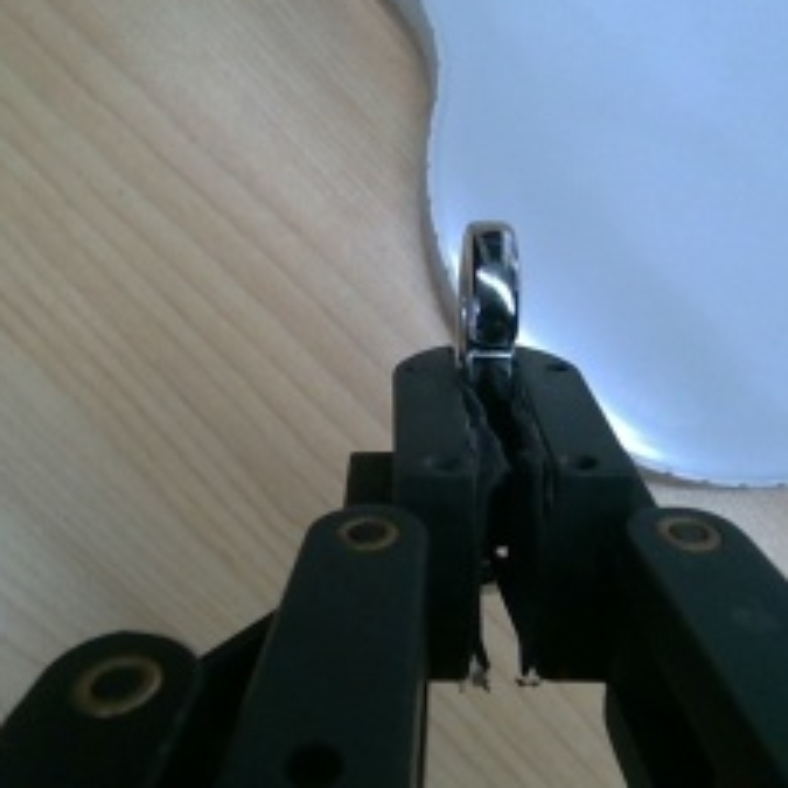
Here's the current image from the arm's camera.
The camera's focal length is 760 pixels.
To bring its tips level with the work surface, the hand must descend 9.6cm.
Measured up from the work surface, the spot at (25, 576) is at 0.0cm.
